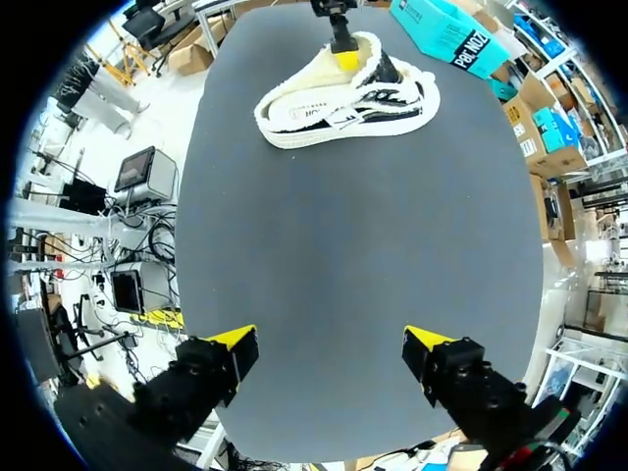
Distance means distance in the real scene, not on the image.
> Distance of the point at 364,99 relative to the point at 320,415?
422 mm
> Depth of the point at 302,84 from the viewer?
198 mm
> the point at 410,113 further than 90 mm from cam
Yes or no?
yes
